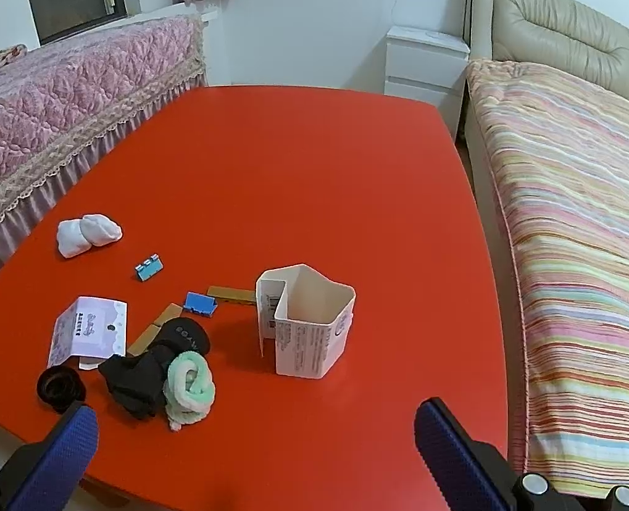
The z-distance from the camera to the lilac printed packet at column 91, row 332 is 261 mm.
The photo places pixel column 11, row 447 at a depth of 429 mm.
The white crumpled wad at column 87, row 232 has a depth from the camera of 340 mm.
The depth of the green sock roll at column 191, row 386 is 222 mm.
